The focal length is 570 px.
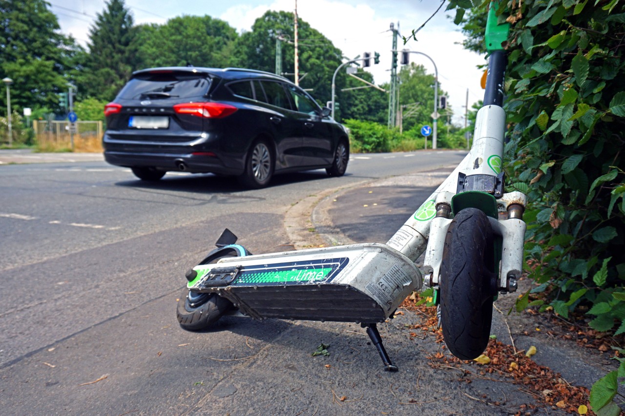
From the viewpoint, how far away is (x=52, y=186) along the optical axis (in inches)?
344

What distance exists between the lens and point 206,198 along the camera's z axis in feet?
24.8

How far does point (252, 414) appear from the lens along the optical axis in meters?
2.06

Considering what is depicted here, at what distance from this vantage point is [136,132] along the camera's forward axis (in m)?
8.15

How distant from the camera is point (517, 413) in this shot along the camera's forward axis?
2.01m

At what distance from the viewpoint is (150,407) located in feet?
7.03

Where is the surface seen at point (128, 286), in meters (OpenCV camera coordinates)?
(-1.21, 0.52, 3.75)

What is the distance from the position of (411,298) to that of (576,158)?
1164mm

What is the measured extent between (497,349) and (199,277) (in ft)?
4.73

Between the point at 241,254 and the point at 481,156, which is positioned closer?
the point at 481,156

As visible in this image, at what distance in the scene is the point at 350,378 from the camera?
2.29 metres

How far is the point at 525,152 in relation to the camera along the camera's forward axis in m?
2.97

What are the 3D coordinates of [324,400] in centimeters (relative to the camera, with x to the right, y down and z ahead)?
(4, 72, 213)

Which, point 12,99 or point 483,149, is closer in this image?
point 483,149

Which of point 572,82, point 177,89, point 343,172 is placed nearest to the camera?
point 572,82

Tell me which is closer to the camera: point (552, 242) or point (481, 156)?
point (481, 156)

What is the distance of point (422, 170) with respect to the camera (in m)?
13.3

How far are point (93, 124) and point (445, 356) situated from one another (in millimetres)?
36902

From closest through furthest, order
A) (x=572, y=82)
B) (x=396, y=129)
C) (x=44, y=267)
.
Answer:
(x=572, y=82)
(x=44, y=267)
(x=396, y=129)

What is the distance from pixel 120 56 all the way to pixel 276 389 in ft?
265

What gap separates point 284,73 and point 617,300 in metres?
40.9

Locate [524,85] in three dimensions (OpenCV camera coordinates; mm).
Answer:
(1007, -584, 2701)

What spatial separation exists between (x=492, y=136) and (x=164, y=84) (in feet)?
21.9
